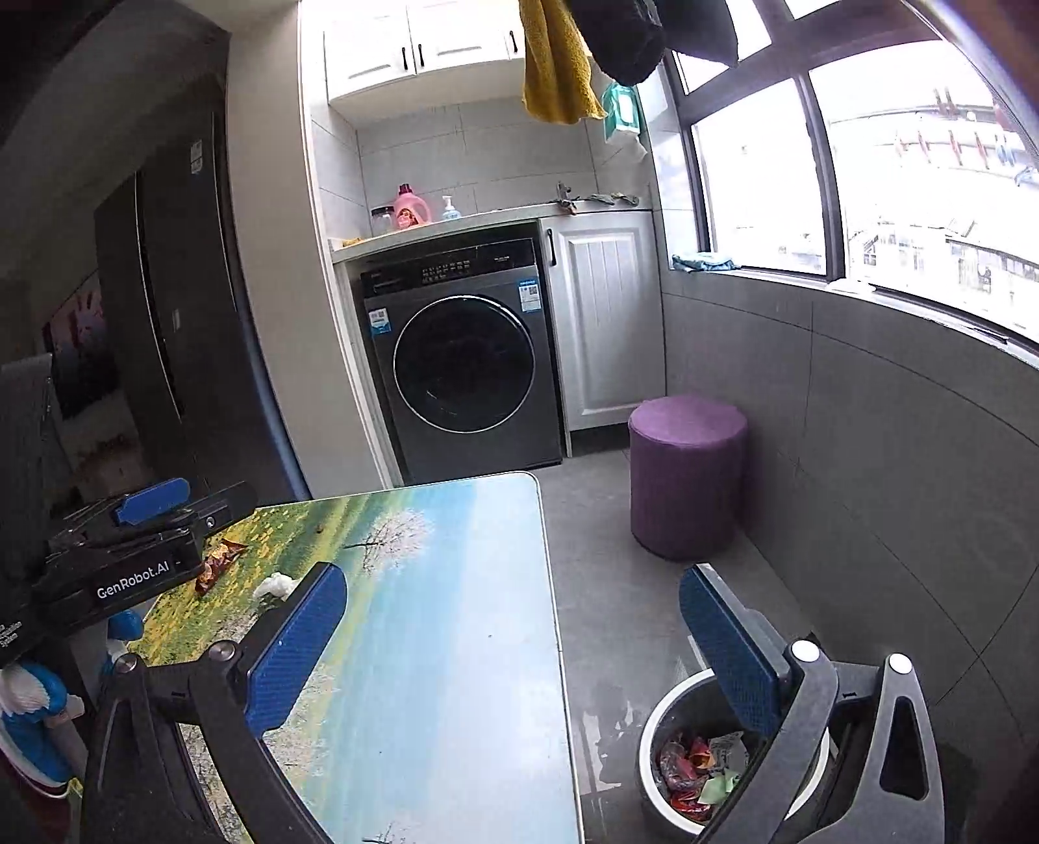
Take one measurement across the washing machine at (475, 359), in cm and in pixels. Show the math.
Real span ≈ 59.7 cm
Edge pixels: (379, 374), (551, 348)
Span in the image = √((551 − 379)² + (374 − 348)²) = 174 px
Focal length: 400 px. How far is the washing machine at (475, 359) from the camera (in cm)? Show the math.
Depth = focal length × real span ÷ span in the image = 400 × 59.7 ÷ 174 = 137.2 cm
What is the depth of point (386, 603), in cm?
37.8
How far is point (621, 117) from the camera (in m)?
0.928
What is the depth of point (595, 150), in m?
1.447
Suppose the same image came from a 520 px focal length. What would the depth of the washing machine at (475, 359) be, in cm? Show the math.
Depth = focal length × real span ÷ span in the image = 520 × 59.7 ÷ 174 = 178.4 cm
